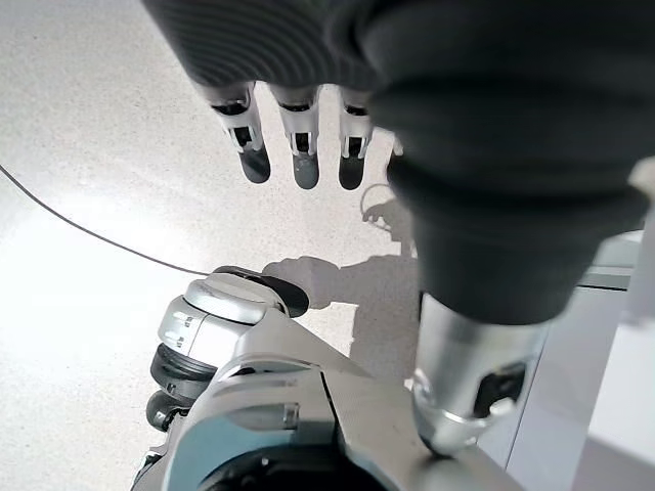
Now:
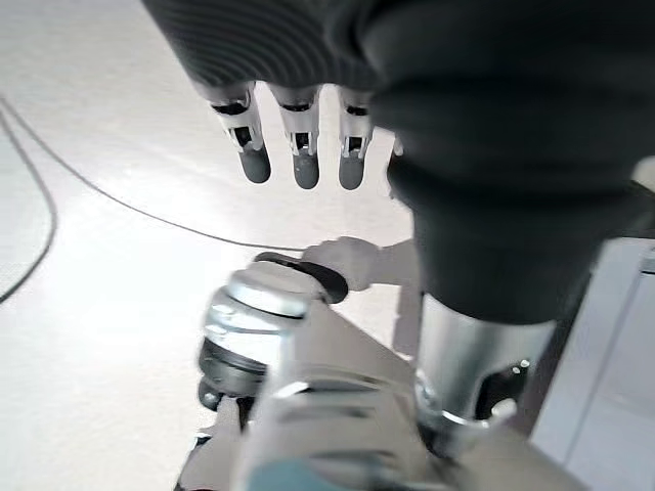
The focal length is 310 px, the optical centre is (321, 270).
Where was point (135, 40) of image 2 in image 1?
[103, 57]
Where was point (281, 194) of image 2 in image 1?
[247, 209]
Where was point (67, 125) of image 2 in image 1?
[22, 132]
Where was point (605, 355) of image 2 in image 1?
[540, 366]
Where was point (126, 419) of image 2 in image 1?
[63, 446]
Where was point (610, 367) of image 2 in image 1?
[545, 377]
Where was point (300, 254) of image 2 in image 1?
[260, 269]
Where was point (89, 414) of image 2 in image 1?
[21, 440]
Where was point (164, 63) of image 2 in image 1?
[131, 81]
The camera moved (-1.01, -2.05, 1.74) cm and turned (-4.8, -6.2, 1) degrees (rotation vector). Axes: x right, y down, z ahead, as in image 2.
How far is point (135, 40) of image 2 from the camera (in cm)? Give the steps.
In image 1: (103, 57)
Lens distortion: small
Corrected for the turn = (103, 57) rotated by (4.8, 6.2, -1) degrees = (135, 37)
Shift in y = 37 - 40 = -3 px, too small to triangulate
Depth by eye ~ 59.1 cm
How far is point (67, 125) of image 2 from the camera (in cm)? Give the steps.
In image 1: (22, 132)
Lens distortion: small
Corrected for the turn = (22, 132) rotated by (4.8, 6.2, -1) degrees = (69, 119)
Shift in y = 119 - 125 = -6 px, too small to triangulate
Depth by eye ~ 58.8 cm
